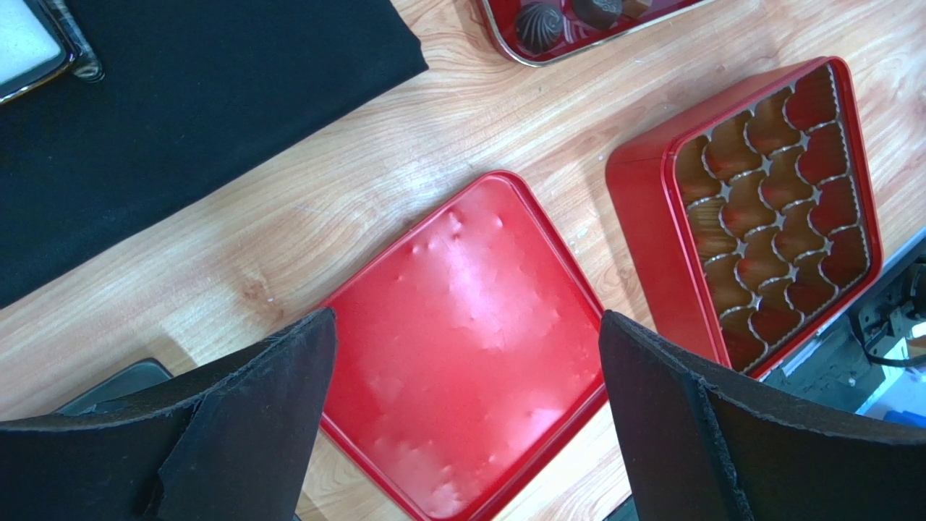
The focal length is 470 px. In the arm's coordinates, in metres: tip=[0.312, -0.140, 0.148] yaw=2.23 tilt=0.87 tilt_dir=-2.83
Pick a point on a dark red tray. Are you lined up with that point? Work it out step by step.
Dark red tray: at (467, 391)
Where the gripper would land if lowered straight down: (382, 281)
Error right in the picture ≈ 0.056 m
Error up in the picture ≈ -0.074 m
Picture right, in the arm's axes = (cos(yaw), sin(yaw)) = (cos(2.23), sin(2.23)) = (-0.612, 0.790)
Picture up, in the arm's axes = (-sin(yaw), cos(yaw)) = (-0.790, -0.612)
Move = error right × picture right + error up × picture up = 0.056 × (-0.612, 0.790) + (-0.074) × (-0.790, -0.612) = (0.024, 0.090) m
Target = tip + move = (0.312, -0.140) + (0.024, 0.090) = (0.336, -0.050) m
Distance to move = √(0.024² + 0.090²) = 0.093 m
Lined up (within 0.02 m)? 0.093 ≥ 0.02, so no
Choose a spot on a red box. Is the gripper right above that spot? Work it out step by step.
Red box: at (738, 183)
Where the gripper would land if lowered straight down: (382, 281)
Error right in the picture ≈ 0.244 m
Error up in the picture ≈ 0.065 m
Picture right, in the arm's axes = (cos(yaw), sin(yaw)) = (cos(2.23), sin(2.23)) = (-0.612, 0.790)
Picture up, in the arm's axes = (-sin(yaw), cos(yaw)) = (-0.790, -0.612)
Move = error right × picture right + error up × picture up = 0.244 × (-0.612, 0.790) + 0.065 × (-0.790, -0.612) = (-0.201, 0.153) m
Target = tip + move = (0.312, -0.140) + (-0.201, 0.153) = (0.111, 0.013) m
Distance to move = √((-0.201)² + 0.153²) = 0.253 m
Lined up (within 0.02 m)? 0.253 ≥ 0.02, so no
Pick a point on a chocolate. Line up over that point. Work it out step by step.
Chocolate: at (538, 22)
Where the gripper would land if lowered straight down: (382, 281)
Error right in the picture ≈ 0.091 m
Error up in the picture ≈ 0.156 m
Picture right, in the arm's axes = (cos(yaw), sin(yaw)) = (cos(2.23), sin(2.23)) = (-0.612, 0.790)
Picture up, in the arm's axes = (-sin(yaw), cos(yaw)) = (-0.790, -0.612)
Move = error right × picture right + error up × picture up = 0.091 × (-0.612, 0.790) + 0.156 × (-0.790, -0.612) = (-0.179, -0.024) m
Target = tip + move = (0.312, -0.140) + (-0.179, -0.024) = (0.133, -0.164) m
Distance to move = √((-0.179)² + (-0.024)²) = 0.181 m
Already lined up (within 0.02 m)? 0.181 ≥ 0.02, so no
